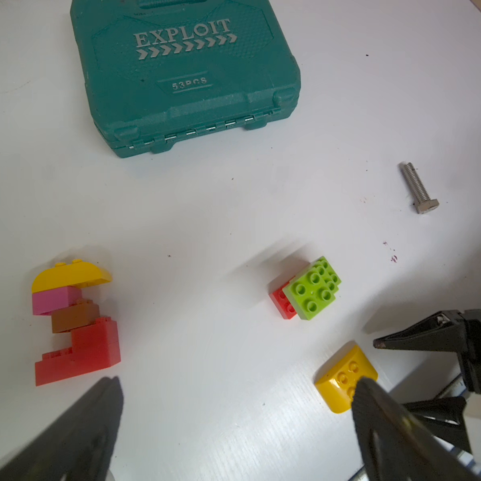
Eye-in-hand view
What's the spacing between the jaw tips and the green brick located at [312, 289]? That's about 16.7 centimeters.
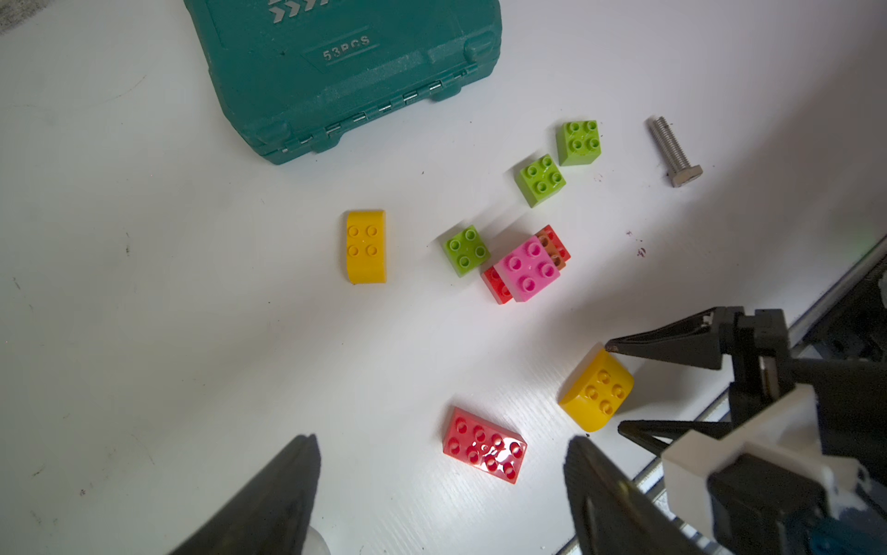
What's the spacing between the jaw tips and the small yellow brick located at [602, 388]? That's about 21.5 centimeters.
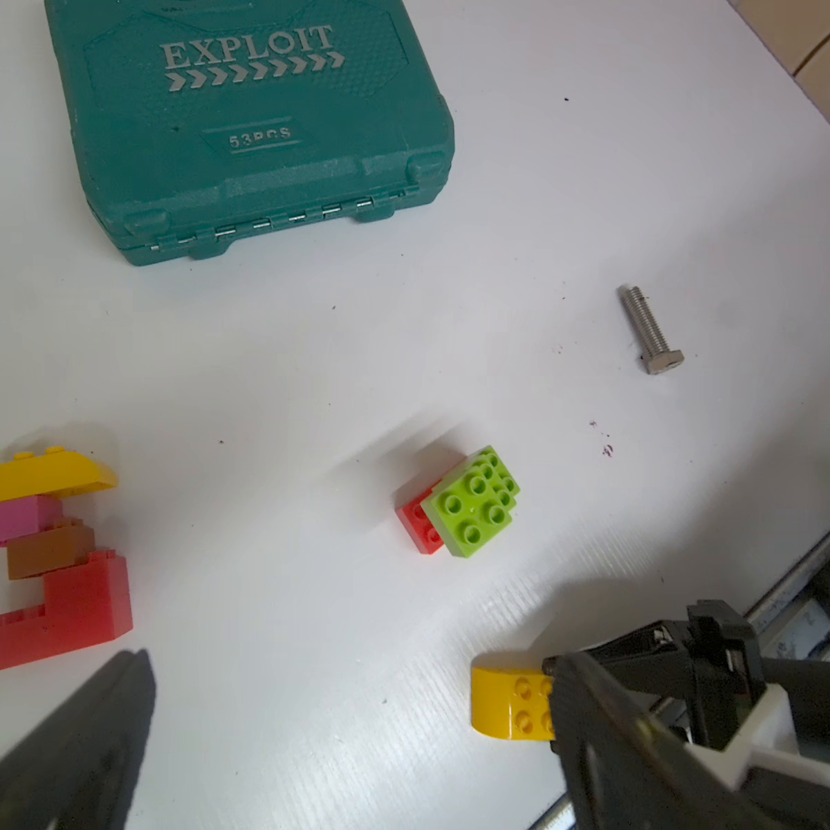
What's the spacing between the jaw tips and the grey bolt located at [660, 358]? That's about 34.2 centimeters.
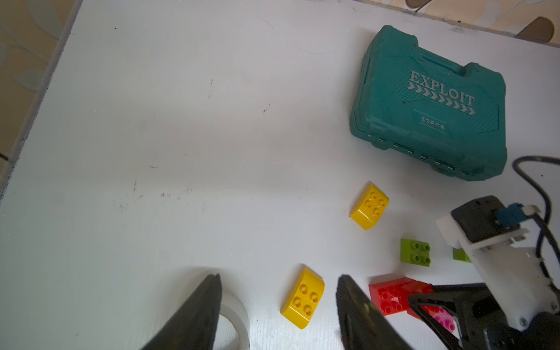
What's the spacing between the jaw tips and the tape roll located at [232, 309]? That's about 15.4 centimeters.
